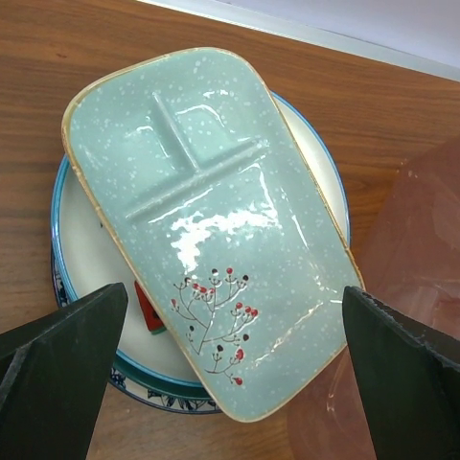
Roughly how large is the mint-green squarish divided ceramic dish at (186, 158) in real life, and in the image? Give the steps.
Real size ≈ 21.6 cm
Edges: (134, 66), (312, 377)
Apparent size = sqrt((312 - 134)^2 + (377 - 66)^2) = 358 px
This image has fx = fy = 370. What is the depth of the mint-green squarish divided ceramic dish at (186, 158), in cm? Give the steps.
Distance from the camera = focal length * real size / apparent size = 370 * 21.6 / 358 = 22.3 cm
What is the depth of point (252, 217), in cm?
25.0
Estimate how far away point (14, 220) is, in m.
0.23
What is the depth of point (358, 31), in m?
0.43
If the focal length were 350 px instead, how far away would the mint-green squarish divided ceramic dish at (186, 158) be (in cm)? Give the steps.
Distance from the camera = focal length * real size / apparent size = 350 * 21.6 / 358 = 21.1 cm
